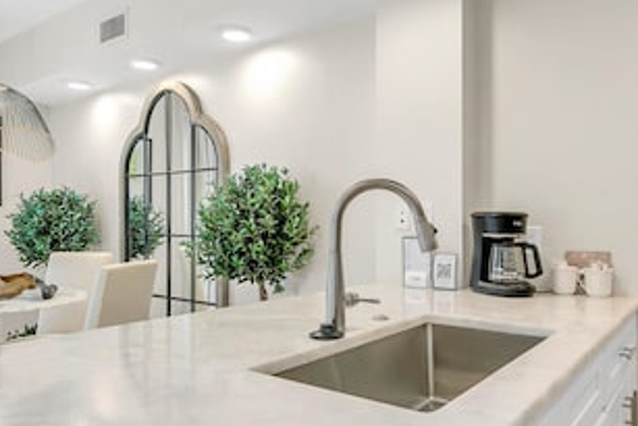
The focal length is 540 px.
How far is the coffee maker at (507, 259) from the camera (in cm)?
206.2
